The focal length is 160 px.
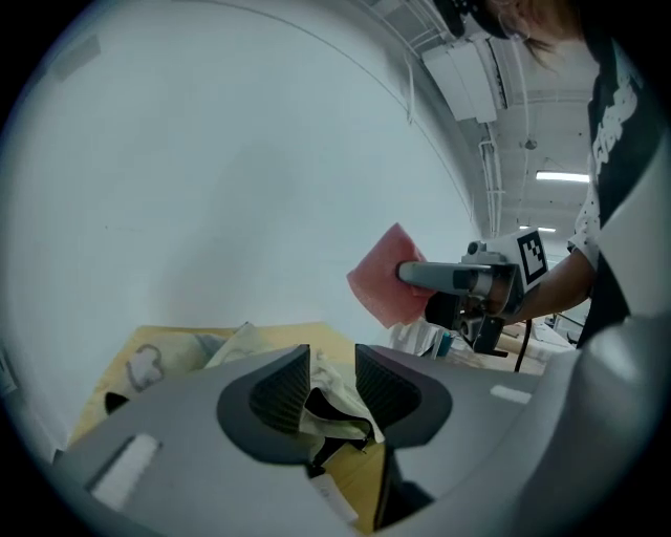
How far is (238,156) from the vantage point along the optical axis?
35.3 centimetres

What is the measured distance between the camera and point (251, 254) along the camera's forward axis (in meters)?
0.424

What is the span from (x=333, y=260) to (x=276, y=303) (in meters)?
0.259

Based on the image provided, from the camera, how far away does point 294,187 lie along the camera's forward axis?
1.532 feet

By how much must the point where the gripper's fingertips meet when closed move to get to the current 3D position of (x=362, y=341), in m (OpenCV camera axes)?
(0.134, 0.344, 0.680)

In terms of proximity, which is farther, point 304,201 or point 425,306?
point 304,201

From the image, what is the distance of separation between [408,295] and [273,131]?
0.586m

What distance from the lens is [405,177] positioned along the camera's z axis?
0.824 metres

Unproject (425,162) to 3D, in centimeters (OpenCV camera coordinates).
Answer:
(67.9, -79.7, 97.5)

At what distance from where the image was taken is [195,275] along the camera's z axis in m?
0.339

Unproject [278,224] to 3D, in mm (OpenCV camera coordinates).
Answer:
(-174, -128, 458)

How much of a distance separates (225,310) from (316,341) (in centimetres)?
28.6

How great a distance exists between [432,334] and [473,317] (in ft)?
5.305

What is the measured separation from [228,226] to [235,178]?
13.5 cm

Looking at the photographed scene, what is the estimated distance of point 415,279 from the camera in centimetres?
16.3

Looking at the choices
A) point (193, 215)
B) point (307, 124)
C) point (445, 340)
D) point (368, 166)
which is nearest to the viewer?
point (193, 215)

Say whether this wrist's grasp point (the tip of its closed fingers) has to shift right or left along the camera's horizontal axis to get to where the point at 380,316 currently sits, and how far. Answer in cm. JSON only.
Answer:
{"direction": "right", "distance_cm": 5.1}

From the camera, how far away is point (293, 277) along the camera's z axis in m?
0.511

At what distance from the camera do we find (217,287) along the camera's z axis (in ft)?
1.243

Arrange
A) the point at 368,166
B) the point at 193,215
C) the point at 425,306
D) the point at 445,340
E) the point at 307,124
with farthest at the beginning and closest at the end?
1. the point at 445,340
2. the point at 368,166
3. the point at 307,124
4. the point at 193,215
5. the point at 425,306

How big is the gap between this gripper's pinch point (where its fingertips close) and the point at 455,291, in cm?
12.8

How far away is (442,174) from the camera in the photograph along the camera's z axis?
4.007 ft

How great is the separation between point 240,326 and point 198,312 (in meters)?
0.132

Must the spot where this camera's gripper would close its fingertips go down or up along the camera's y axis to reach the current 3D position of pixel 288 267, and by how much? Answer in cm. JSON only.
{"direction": "up", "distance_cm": 5.0}

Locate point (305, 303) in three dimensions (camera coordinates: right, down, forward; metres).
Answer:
(-0.107, 0.132, 0.554)

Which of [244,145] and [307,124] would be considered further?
[307,124]

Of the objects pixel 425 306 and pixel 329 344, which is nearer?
pixel 425 306
